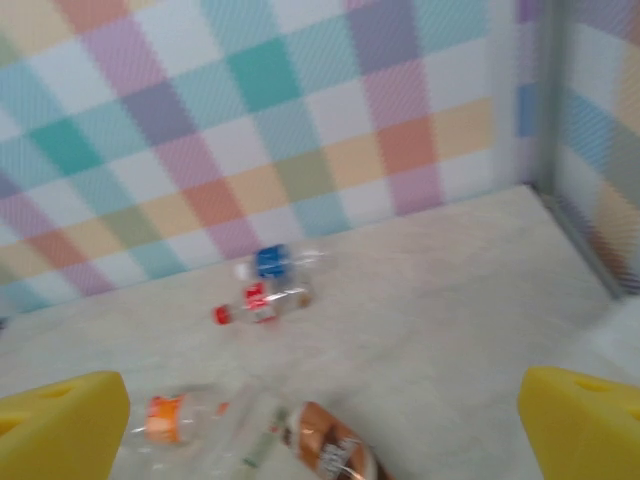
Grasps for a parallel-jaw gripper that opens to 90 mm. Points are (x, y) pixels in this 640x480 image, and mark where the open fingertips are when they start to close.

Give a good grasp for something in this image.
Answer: [[151, 448], [199, 389]]

